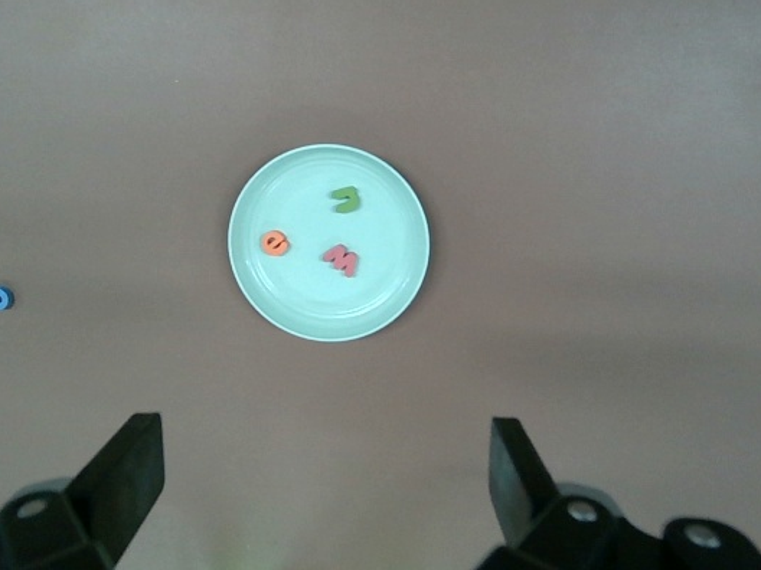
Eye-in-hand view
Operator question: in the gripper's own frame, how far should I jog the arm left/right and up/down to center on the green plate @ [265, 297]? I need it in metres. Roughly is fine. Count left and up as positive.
0.09, -0.06
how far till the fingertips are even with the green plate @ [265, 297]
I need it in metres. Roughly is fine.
0.41
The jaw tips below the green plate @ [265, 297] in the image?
yes
